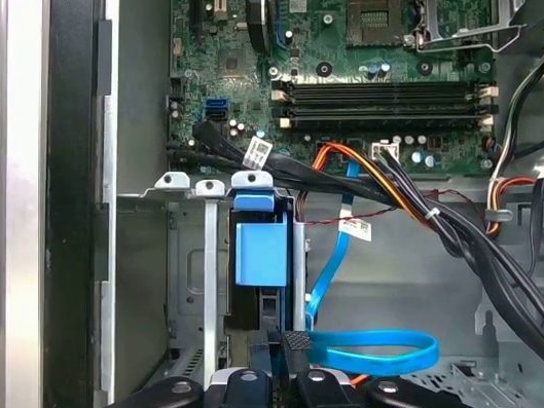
> Depth ordering question: the disk seen at [260, 255] in front of the motherboard seen at [374, 45] relative to the camera?
Yes
> Quick one: pixel [532, 150] nearer the lens than pixel [196, 404]?
No
> Depth to pixel [336, 217], please. (Unit: cm)
31.9
